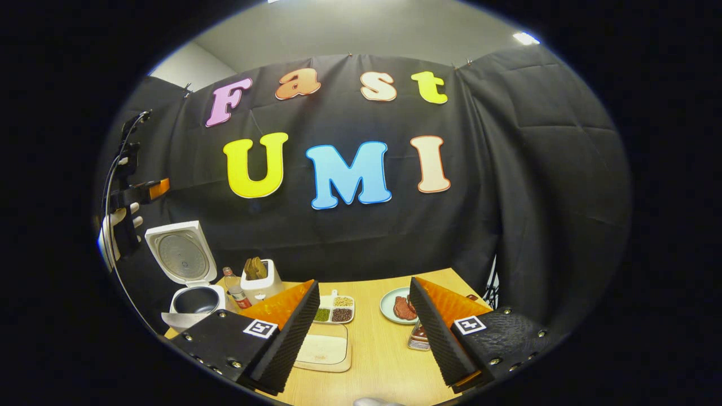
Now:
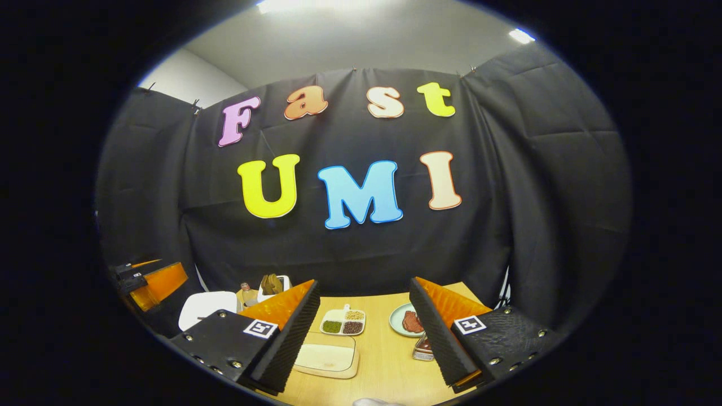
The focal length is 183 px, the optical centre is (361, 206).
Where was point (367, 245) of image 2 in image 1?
[354, 226]
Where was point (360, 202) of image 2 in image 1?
[348, 182]
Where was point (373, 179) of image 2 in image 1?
[362, 159]
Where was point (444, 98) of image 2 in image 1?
[438, 86]
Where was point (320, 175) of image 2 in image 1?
[309, 153]
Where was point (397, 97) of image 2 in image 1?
[390, 82]
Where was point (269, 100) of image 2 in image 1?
[261, 81]
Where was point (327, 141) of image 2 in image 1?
[317, 121]
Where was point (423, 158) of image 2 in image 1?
[413, 141]
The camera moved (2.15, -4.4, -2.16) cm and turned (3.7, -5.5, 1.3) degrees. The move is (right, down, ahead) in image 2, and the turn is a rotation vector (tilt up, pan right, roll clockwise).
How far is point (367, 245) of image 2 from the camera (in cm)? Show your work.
Match in image 1: (354, 226)
Lens distortion: small
Corrected for the turn = (354, 226) rotated by (-3.7, 5.5, -1.3) degrees = (372, 238)
Disparity in y = 238 - 245 = -7 px, too small to triangulate
Depth ≈ 79.2 cm
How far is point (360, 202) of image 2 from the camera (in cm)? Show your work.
Match in image 1: (348, 182)
Lens distortion: small
Corrected for the turn = (348, 182) rotated by (-3.7, 5.5, -1.3) degrees = (365, 194)
Disparity in y = 194 - 202 = -8 px, too small to triangulate
Depth ≈ 78.7 cm
